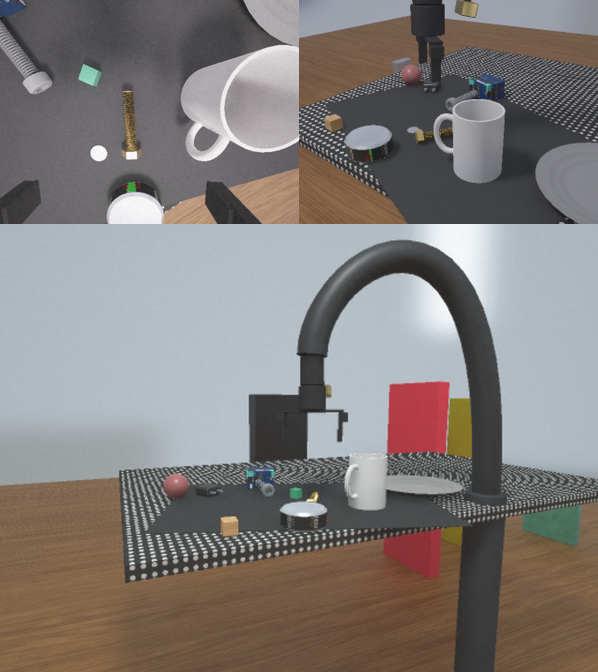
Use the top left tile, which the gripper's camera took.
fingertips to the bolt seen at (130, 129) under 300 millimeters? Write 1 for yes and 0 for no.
1

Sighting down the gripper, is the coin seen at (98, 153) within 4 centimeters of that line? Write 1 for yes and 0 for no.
0

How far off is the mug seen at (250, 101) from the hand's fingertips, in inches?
7.7 inches.

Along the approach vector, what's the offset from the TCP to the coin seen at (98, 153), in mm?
140 millimeters.

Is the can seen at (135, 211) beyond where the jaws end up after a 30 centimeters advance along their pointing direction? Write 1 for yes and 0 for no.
0

